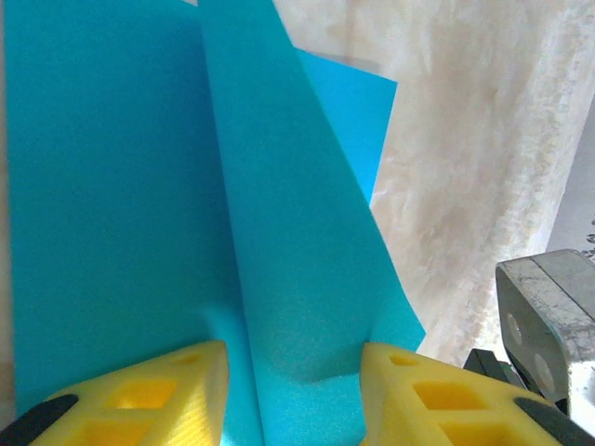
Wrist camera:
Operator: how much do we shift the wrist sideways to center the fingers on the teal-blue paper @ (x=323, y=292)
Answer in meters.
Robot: Right: 0.007 m
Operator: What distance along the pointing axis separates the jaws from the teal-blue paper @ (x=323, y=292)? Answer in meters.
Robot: 0.006 m
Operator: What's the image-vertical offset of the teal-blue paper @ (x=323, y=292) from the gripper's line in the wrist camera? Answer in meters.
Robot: Up: 0.017 m
